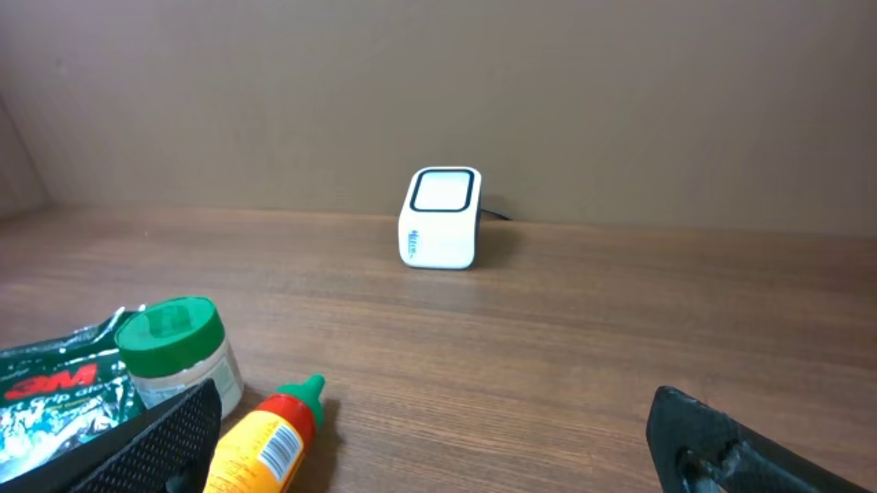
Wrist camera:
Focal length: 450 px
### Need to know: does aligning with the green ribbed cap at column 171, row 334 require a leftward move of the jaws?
yes

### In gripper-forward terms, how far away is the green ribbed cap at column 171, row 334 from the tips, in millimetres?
174 millimetres

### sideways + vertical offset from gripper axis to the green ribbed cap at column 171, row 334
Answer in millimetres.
left by 179 millimetres, down by 109 millimetres

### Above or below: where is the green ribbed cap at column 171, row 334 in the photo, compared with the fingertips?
above

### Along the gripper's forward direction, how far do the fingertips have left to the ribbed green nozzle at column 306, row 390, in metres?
0.170 metres

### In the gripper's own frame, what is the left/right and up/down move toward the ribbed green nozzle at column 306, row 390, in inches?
left by 3.6 inches, down by 6.0 inches

